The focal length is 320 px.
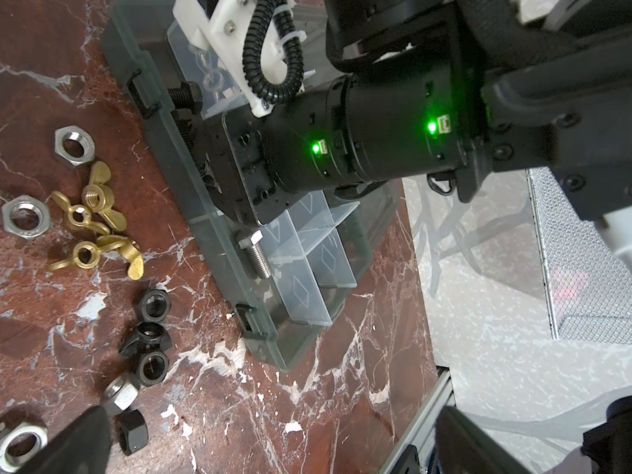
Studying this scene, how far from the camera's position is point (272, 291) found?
34.0cm

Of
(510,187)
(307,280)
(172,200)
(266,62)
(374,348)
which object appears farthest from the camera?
(510,187)

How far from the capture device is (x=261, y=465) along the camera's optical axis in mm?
309

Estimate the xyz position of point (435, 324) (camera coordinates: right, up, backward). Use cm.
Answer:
(24.5, -17.3, -71.6)

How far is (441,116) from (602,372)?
0.643 meters

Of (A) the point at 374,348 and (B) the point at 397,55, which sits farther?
(A) the point at 374,348

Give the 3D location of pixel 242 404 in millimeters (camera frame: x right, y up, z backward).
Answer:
(-72, -151, -299)

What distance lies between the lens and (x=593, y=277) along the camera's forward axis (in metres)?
0.505

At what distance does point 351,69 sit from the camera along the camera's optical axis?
0.556 ft

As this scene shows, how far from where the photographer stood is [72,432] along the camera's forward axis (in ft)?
0.234

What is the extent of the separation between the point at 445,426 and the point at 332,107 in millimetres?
138

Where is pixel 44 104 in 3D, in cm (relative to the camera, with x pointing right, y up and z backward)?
(-18.5, 8.4, -19.9)

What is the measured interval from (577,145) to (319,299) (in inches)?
9.16

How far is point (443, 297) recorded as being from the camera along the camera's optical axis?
0.695 meters

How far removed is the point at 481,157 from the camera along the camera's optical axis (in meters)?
0.160

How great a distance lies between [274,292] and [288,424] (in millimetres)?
134

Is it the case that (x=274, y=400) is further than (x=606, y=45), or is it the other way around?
(x=274, y=400)

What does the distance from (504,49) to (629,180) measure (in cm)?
6.0

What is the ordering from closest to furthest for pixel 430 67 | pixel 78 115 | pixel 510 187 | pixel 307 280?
pixel 430 67
pixel 78 115
pixel 307 280
pixel 510 187

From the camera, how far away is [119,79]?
9.22 inches

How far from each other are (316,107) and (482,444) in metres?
0.151

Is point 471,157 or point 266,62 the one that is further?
point 266,62

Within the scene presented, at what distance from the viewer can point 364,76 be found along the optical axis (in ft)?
0.535
